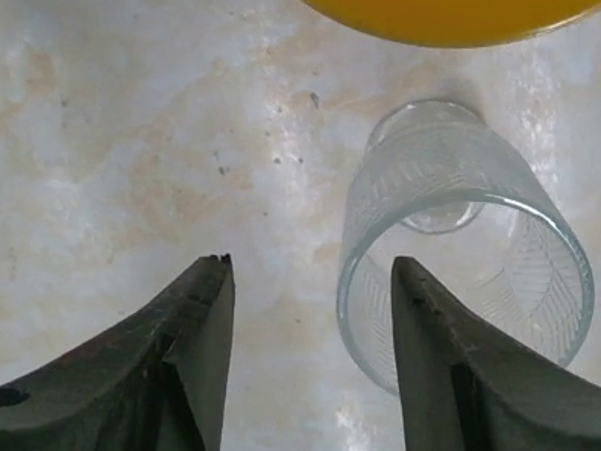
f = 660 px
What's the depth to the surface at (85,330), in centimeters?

33.1 cm.

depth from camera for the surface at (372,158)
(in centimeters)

26.1 cm.

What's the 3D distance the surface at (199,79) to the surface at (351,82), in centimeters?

6.3 cm.

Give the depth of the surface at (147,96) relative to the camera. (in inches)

10.9 in.

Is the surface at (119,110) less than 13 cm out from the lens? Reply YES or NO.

NO.

